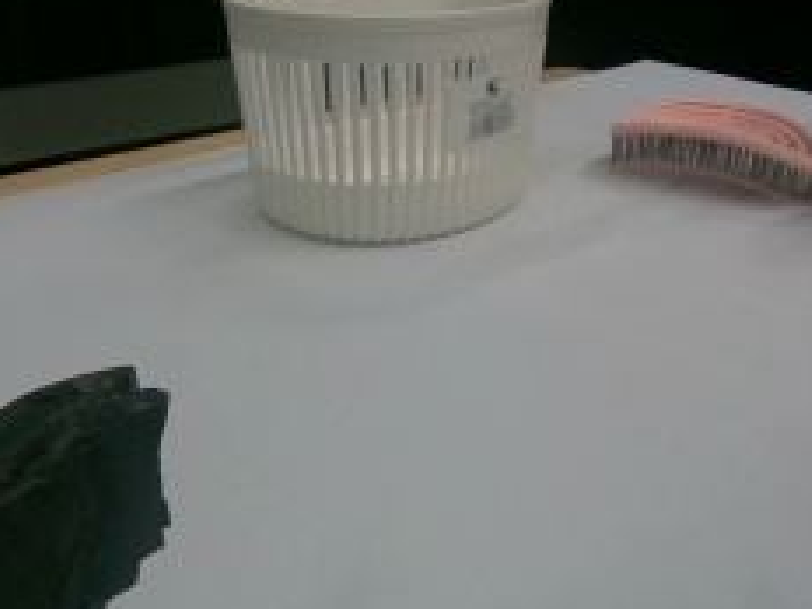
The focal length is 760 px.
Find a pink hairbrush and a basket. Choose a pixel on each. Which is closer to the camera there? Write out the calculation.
Pink hairbrush: pixel (733, 141), depth ≈ 41.8 cm
Basket: pixel (386, 64), depth ≈ 31.1 cm
Depths: 31.1 < 41.8
Closer to the camera: basket
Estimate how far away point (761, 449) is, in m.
0.24
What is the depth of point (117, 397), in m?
0.08
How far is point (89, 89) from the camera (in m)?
1.70
